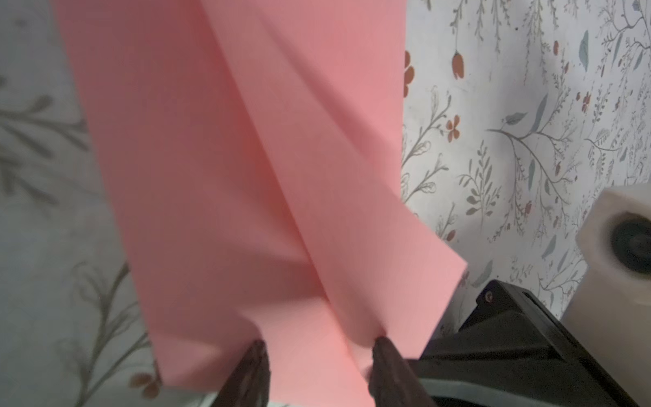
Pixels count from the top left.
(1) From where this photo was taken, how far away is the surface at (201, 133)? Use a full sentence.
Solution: In this image, the depth of the surface at (201, 133) is roughly 0.071 metres.
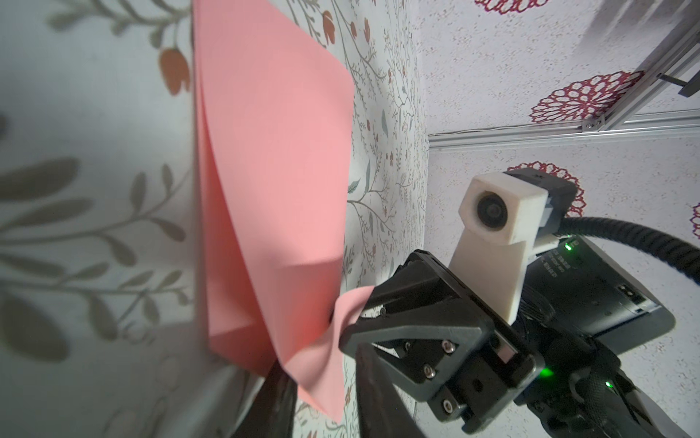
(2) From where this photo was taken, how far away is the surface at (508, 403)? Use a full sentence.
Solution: In this image, the depth of the surface at (508, 403) is roughly 0.140 metres.
